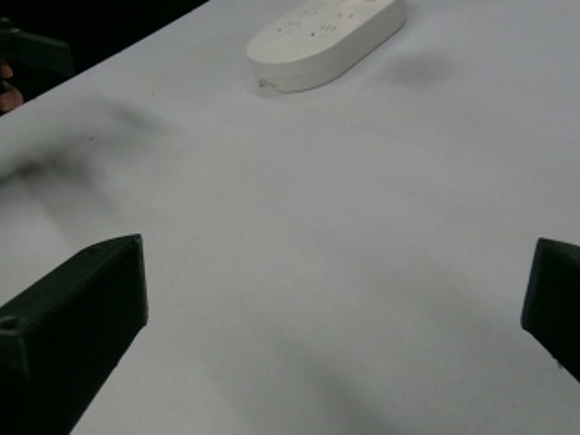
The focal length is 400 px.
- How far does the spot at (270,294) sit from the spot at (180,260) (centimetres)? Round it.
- My estimate is 7 cm.
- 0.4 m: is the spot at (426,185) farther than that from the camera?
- No
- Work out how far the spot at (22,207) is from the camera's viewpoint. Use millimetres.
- I'd estimate 339 mm.
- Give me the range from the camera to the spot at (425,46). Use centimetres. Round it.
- About 34 cm.
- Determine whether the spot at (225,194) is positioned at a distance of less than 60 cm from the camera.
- Yes
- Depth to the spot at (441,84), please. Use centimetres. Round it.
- About 30 cm from the camera.
